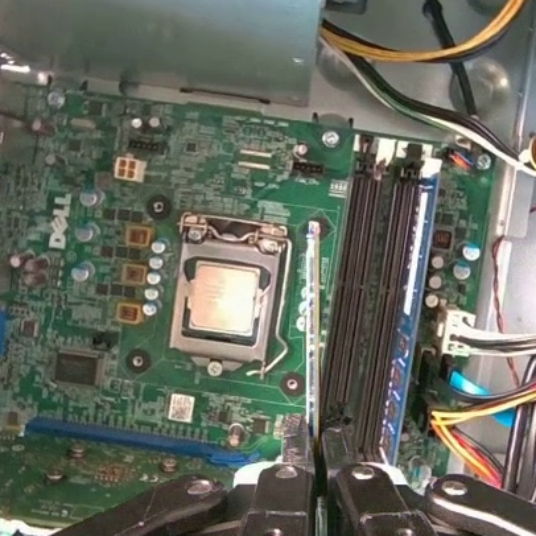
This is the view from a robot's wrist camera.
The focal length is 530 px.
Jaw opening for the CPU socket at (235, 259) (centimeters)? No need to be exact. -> About 5 centimeters.
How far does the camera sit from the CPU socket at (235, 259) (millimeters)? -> The CPU socket at (235, 259) sits about 246 millimeters away.
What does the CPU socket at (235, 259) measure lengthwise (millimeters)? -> Approximately 71 millimeters.
